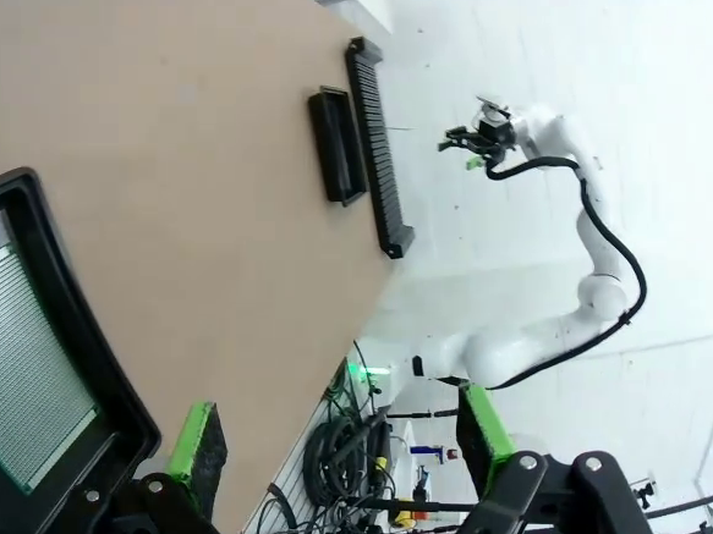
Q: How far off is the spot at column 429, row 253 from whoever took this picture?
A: about 217.0 centimeters
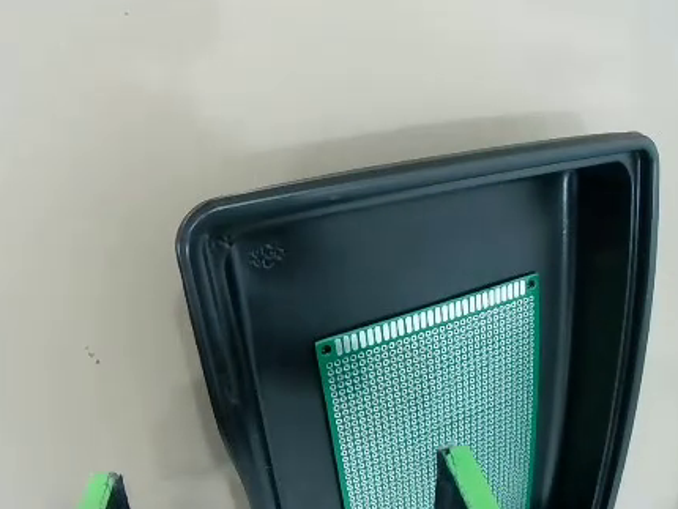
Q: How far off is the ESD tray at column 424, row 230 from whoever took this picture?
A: about 16.2 centimeters
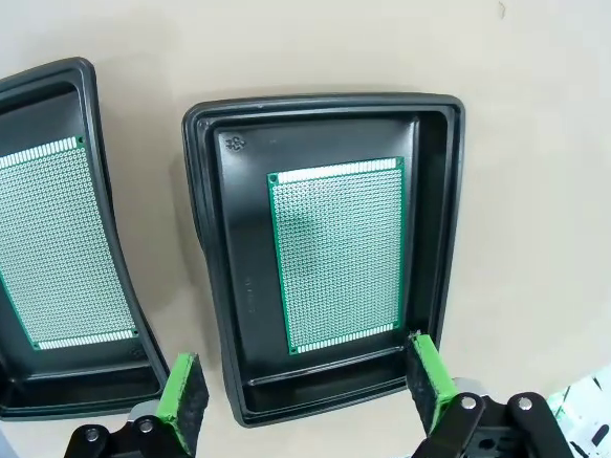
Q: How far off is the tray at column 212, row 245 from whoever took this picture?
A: about 17.6 centimeters
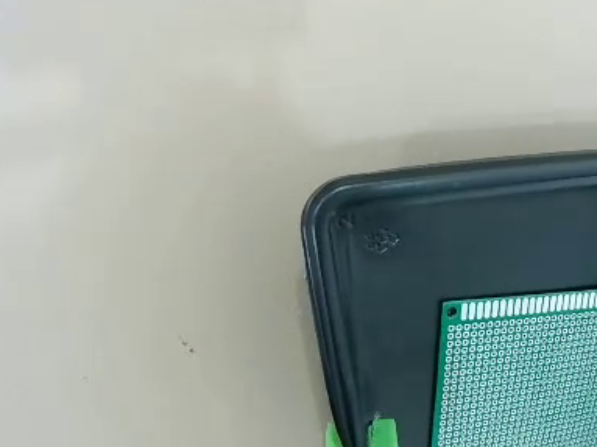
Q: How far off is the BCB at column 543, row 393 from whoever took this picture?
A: about 15.6 centimeters
